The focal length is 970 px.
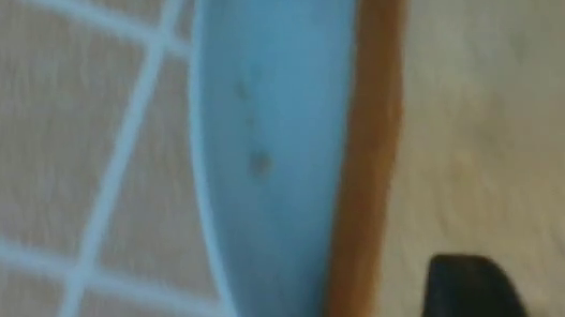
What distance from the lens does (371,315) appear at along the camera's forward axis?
0.526 feet

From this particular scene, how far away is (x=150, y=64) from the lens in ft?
0.525

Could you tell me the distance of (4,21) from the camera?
0.493ft

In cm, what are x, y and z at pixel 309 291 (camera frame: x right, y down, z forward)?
(0.4, 2.2, 16.6)

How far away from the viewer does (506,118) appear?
16.1 cm

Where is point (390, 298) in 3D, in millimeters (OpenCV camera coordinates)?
(17, 23, 161)

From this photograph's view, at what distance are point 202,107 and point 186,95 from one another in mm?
12

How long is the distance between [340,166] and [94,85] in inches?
1.76

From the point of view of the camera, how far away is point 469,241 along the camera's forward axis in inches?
6.40

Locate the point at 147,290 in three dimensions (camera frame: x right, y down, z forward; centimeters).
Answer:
(-2.3, 2.2, 16.5)

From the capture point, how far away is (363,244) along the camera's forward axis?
0.530 ft

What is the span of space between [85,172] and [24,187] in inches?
0.40

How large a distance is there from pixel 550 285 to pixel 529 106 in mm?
31

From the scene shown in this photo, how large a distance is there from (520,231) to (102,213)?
7.0cm

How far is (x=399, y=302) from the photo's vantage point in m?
0.161

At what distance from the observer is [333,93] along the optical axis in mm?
167

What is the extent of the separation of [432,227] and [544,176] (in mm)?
21

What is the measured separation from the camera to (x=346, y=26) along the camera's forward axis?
0.550 ft
